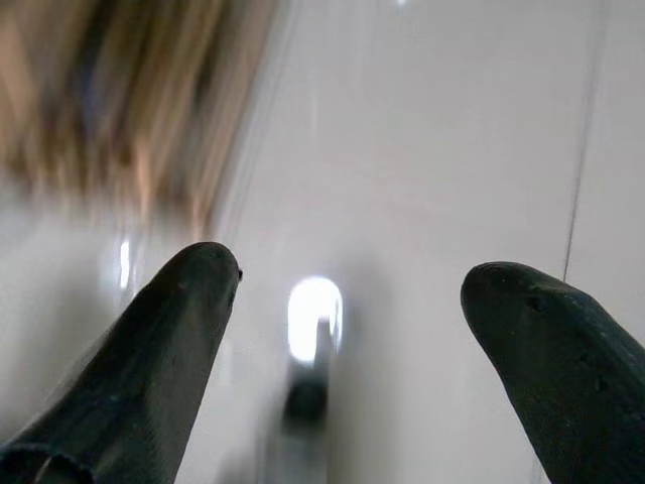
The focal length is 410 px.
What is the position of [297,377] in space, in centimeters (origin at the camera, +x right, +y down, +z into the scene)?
(-3.9, 23.3, 66.7)

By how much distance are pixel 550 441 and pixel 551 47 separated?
1.00 m

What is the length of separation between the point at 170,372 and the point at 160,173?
57.4 cm

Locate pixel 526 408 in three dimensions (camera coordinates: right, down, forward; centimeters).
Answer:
(4.1, 3.4, 8.0)

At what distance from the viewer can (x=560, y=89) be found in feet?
2.77

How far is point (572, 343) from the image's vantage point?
2.61 inches

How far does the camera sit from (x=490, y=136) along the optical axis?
83.7 cm

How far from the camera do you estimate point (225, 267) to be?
0.314ft

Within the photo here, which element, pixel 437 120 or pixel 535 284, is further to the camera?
pixel 437 120

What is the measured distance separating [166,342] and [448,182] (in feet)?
2.71

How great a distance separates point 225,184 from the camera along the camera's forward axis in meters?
0.74

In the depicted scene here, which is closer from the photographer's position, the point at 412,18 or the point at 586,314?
the point at 586,314

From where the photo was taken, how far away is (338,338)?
0.69 m

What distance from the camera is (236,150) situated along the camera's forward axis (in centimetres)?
77.6

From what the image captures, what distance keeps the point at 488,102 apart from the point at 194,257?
893 mm

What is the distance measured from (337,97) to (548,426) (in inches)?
33.04

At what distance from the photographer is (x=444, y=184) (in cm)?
82.7

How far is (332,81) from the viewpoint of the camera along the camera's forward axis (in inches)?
33.63

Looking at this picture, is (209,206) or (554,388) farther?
(209,206)

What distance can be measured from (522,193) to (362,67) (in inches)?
16.51

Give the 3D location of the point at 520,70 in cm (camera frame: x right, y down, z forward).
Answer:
(41.8, -34.6, 85.2)
